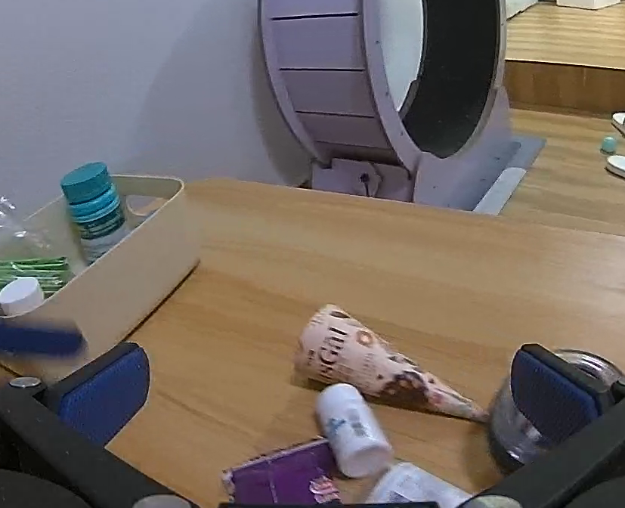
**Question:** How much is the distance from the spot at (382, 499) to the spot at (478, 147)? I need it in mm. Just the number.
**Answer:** 1425

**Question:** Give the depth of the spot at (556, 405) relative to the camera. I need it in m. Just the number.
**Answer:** 0.11

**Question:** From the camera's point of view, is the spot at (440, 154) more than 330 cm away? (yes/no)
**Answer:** No

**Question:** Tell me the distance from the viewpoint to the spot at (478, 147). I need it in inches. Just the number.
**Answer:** 60

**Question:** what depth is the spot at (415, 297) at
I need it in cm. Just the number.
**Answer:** 38

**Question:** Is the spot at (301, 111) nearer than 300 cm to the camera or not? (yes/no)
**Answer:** Yes

